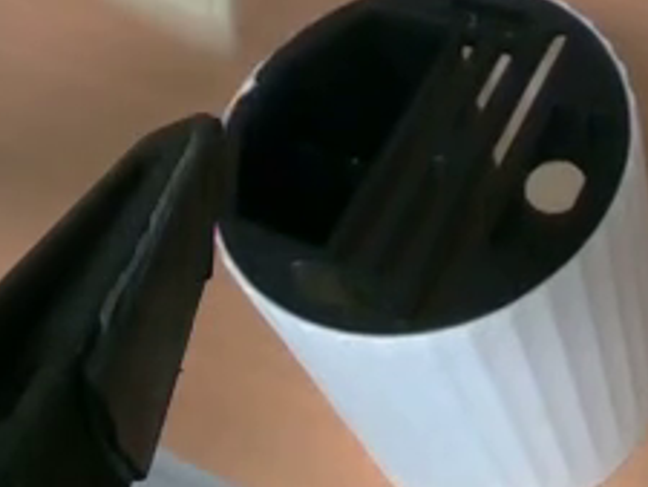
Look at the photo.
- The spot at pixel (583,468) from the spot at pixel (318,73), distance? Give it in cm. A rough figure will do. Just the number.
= 20
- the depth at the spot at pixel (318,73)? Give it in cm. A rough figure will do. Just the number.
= 35
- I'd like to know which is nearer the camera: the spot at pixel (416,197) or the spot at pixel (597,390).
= spot at pixel (416,197)
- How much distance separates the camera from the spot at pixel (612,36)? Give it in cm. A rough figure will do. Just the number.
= 56
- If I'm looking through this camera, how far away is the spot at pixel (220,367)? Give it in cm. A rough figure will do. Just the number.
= 53
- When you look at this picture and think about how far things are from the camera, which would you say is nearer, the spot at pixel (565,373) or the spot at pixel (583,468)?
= spot at pixel (565,373)
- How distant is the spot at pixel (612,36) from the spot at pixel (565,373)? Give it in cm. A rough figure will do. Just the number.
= 30
